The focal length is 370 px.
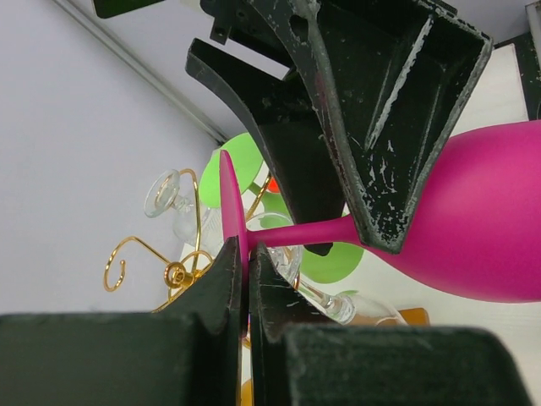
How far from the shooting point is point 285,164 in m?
0.177

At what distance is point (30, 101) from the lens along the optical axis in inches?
26.13

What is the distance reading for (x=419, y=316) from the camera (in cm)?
48.7

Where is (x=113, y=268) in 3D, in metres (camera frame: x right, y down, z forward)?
(-0.333, 0.139, 0.751)

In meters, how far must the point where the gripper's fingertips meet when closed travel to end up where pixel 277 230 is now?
0.016

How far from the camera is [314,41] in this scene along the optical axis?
11.8 cm

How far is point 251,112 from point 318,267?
0.755 ft

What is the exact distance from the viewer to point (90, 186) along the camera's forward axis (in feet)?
2.421

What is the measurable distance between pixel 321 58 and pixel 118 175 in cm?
76.3

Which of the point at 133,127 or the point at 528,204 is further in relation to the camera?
the point at 133,127

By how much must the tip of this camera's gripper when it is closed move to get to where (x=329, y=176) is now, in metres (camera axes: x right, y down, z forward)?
(0.039, -0.033, 0.035)

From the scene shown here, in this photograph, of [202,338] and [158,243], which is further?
[158,243]

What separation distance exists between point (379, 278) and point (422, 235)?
0.440 metres

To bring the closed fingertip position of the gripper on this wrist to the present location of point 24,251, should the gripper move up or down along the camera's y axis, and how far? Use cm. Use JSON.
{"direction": "down", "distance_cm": 6.8}

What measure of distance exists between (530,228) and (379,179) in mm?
57

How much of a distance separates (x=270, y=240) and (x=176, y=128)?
86.5 centimetres

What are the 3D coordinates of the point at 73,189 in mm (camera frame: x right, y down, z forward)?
(-398, -28, 706)

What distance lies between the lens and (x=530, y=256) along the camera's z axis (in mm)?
137

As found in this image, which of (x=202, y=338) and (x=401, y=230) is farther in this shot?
(x=401, y=230)

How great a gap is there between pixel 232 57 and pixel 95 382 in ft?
0.571

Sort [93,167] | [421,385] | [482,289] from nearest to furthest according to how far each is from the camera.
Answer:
[421,385], [482,289], [93,167]

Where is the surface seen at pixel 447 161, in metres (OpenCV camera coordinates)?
(0.069, -0.016, 0.147)

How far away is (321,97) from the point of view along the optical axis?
124 millimetres

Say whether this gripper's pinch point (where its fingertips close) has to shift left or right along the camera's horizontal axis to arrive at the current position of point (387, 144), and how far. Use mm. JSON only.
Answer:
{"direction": "right", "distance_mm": 51}

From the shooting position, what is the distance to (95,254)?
723mm

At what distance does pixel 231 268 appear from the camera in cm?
10.9

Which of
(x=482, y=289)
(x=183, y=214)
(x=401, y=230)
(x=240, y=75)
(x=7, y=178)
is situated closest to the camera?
(x=401, y=230)
